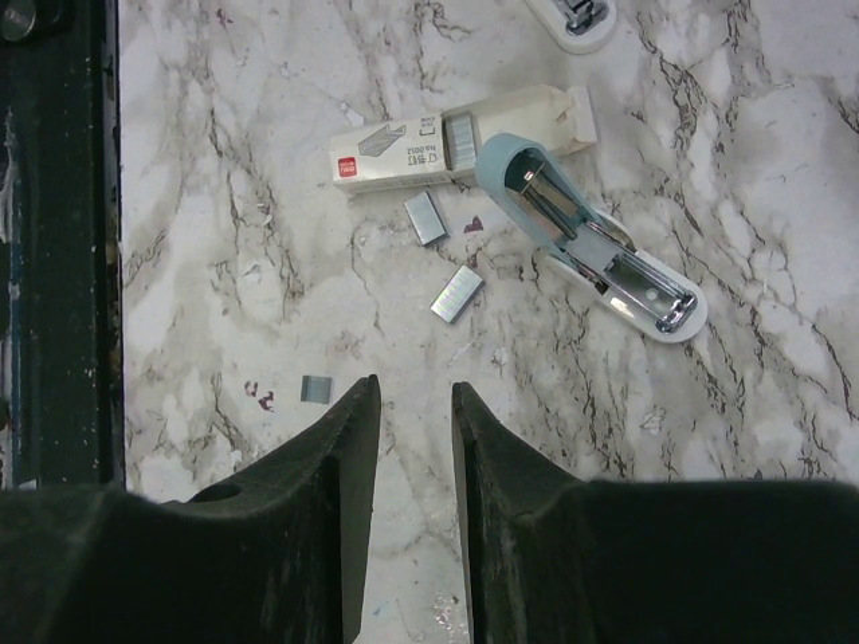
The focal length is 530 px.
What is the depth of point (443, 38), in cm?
26.0
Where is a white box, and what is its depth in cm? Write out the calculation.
Position in the image: (431, 148)
Edge pixels: (332, 170), (591, 111)
Size in the image = sqrt((591 - 332)**2 + (170 - 111)**2) = 266 px
True size ~ 12.0 cm
Distance = focal length * true size / size in the image = 530 * 12.0 / 266 = 23.9 cm
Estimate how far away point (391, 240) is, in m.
0.258
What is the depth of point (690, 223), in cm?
22.0
